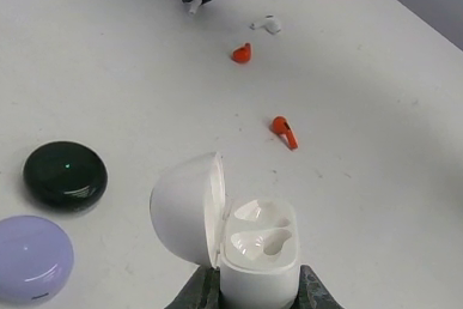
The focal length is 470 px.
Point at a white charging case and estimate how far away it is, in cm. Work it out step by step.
Location: (248, 237)
Edge pixels: (180, 165), (290, 306)
Size in pixels = sqrt((290 - 180)**2 + (306 - 165)**2) = 179 px
True size ~ 4.7 cm
Distance = focal length * true size / size in pixels = 470 * 4.7 / 179 = 12.3 cm
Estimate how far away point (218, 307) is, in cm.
11.4
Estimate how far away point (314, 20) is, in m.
0.543
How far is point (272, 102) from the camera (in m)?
0.430
